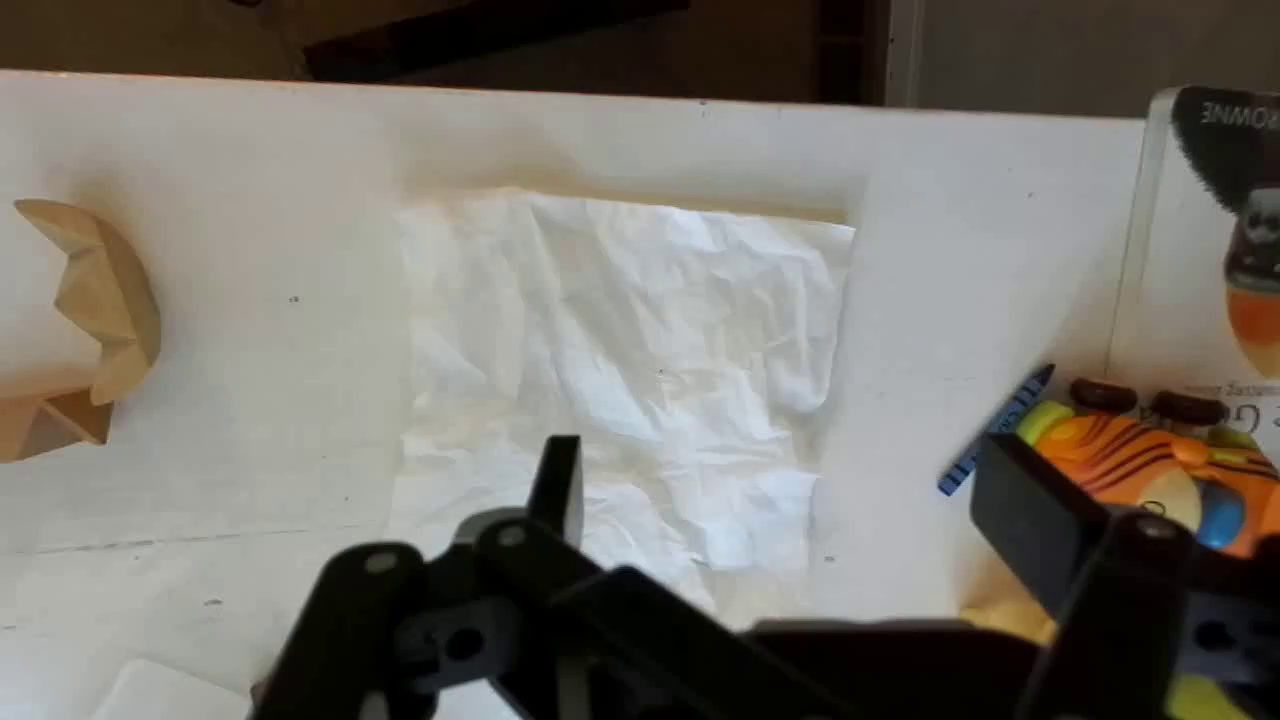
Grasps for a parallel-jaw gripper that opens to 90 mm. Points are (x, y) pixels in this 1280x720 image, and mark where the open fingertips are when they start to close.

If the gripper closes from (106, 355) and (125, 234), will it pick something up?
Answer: No

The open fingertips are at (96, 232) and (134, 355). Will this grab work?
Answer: No

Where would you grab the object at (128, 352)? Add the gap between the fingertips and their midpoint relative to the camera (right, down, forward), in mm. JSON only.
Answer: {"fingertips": [[47, 308], [182, 283]], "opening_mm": 47, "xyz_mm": [-200, -26, 277]}

